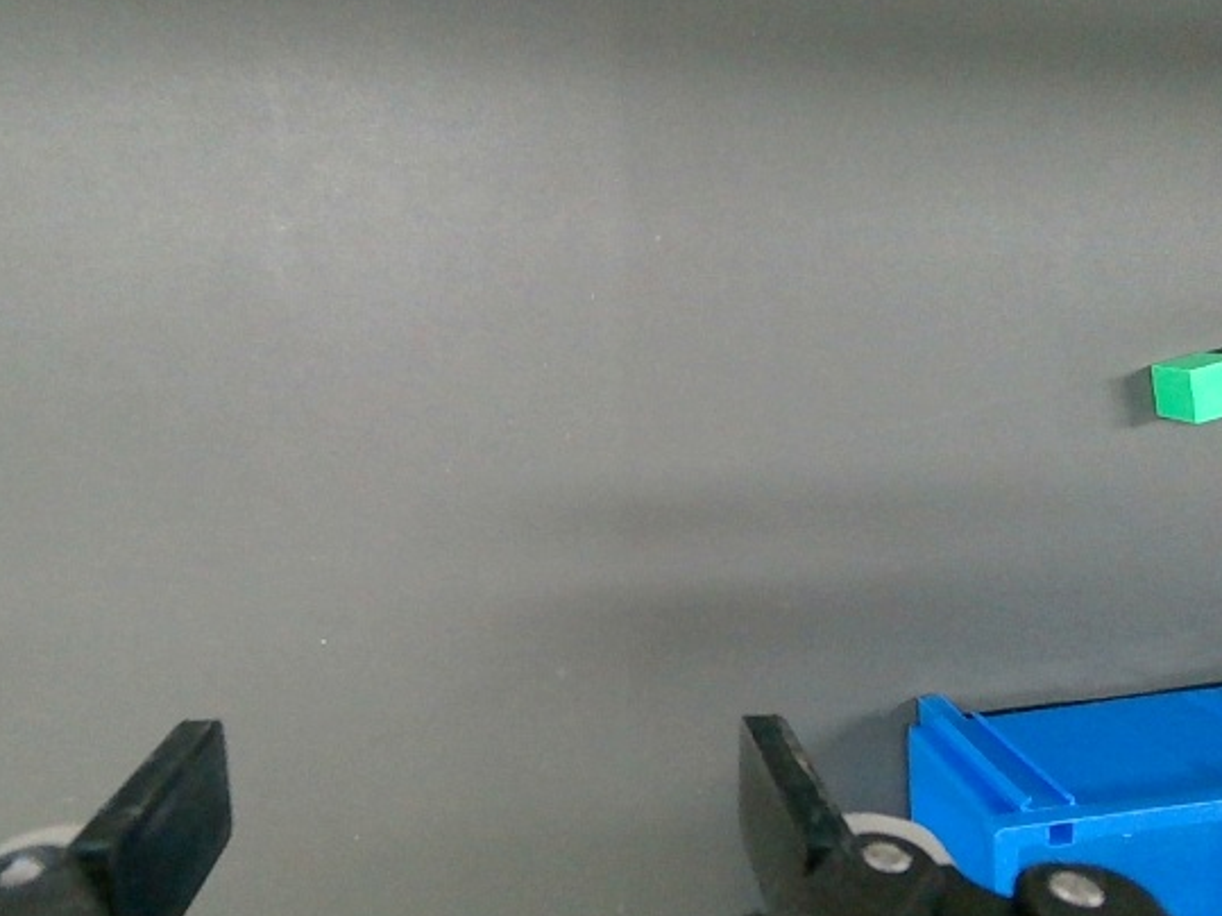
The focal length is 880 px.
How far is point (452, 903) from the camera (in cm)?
62.0
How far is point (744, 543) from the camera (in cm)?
58.1
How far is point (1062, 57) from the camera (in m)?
0.53
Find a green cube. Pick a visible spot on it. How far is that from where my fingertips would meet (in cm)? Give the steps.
Where the fingertips would meet: at (486, 777), depth: about 16.4 cm
Green cube: at (1198, 386), depth: about 53.6 cm
Forward = object depth - fingertip depth = 53.6 - 16.4 = 37.2 cm
Right of the fingertips: about 41.4 cm
Down from the fingertips: about -9.8 cm
Distance = sqrt(forward^2 + right^2 + down^2) = sqrt(37.2^2 + 41.4^2 + (-9.8)^2) = 56.5 cm
